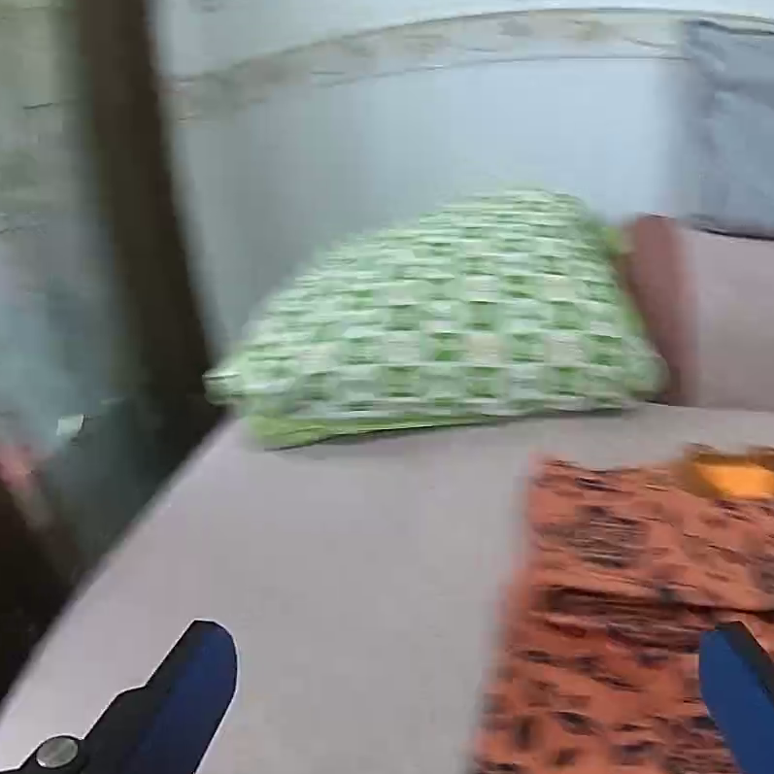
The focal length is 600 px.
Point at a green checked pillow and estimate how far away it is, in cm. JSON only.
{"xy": [490, 307], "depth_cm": 68.2}
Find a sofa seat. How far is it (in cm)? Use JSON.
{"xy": [355, 570], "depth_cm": 50.5}
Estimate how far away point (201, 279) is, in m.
1.138
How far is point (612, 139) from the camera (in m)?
0.918
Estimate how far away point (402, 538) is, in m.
0.542
